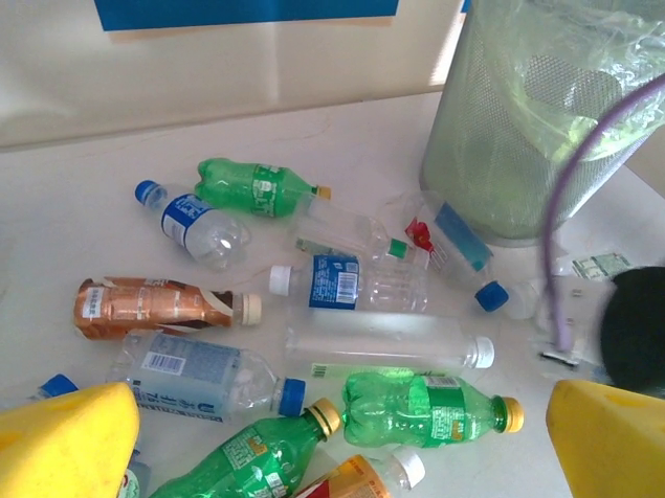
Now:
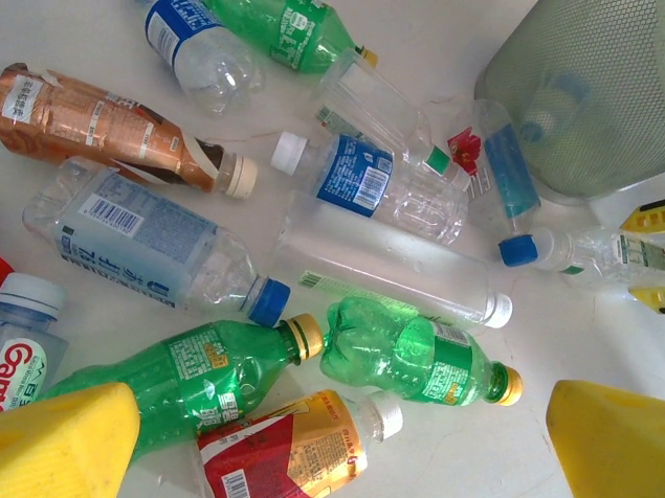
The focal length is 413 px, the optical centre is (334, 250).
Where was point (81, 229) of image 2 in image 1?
[145, 379]
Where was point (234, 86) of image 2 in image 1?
[228, 247]
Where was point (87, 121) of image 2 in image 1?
[136, 303]
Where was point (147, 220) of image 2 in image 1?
[188, 359]
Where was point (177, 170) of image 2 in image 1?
[202, 317]
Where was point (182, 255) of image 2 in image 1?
[218, 378]
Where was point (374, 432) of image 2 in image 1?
[401, 482]
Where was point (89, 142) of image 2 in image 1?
[139, 317]
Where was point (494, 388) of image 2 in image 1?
[497, 418]
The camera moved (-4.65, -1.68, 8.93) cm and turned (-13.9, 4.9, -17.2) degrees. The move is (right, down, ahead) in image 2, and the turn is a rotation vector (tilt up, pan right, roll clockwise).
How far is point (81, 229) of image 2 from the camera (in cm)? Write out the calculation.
Same point in image 1: (145, 379)
Lens distortion: small
Corrected for the turn = (145, 379) rotated by (13.9, -4.9, 17.2) degrees = (91, 213)
Shift in y = 213 - 229 = -16 px
Pixels from centre = 213 - 250 = -37 px
Depth = (focal length * move down - pixels from centre * move ahead) / shift = (413 * (-1.68) - (-37) * 8.93) / (-16) = (-693.84 - (-330.41)) / (-16) = -363.43 / (-16) = 22.7 cm
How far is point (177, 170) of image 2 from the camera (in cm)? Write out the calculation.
Same point in image 1: (202, 317)
Lens distortion: small
Corrected for the turn = (202, 317) rotated by (13.9, -4.9, 17.2) degrees = (163, 169)
Shift in x = 163 - 177 = -14 px
Pixels from centre = 163 - 334 = -171 px
Depth = (focal length * move right - pixels from centre * move ahead) / shift = (413 * (-4.65) - (-171) * 8.93) / (-14) = (-1920.45 - (-1527.03)) / (-14) = -393.42 / (-14) = 28.1 cm
